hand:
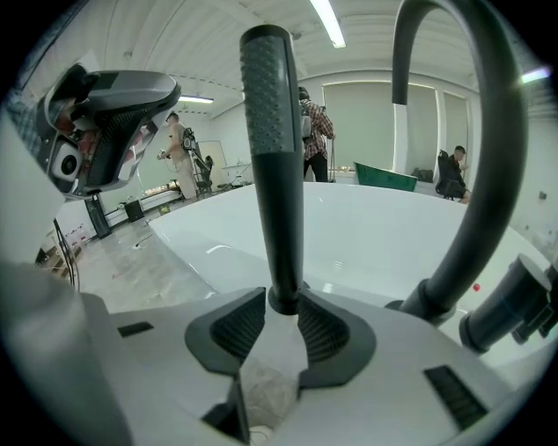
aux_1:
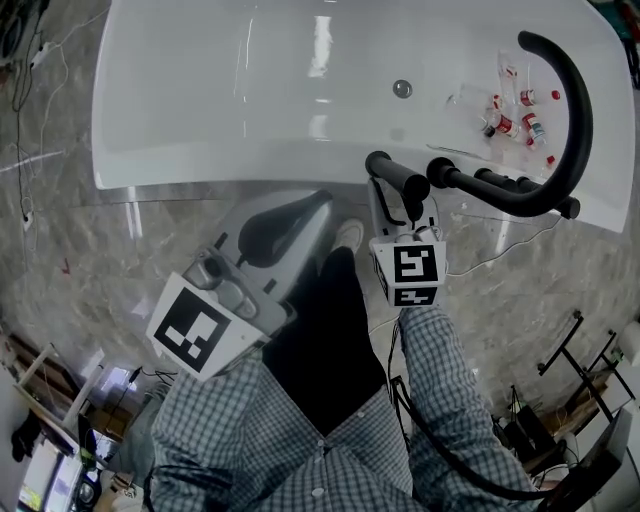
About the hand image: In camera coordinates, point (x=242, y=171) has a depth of 3.92 m.
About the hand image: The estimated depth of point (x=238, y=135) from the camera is 3.83 m.
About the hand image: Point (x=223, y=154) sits 4.46 m from the camera.
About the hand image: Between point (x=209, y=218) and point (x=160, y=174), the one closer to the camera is point (x=209, y=218).
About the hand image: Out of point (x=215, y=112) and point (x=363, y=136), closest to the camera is point (x=363, y=136).
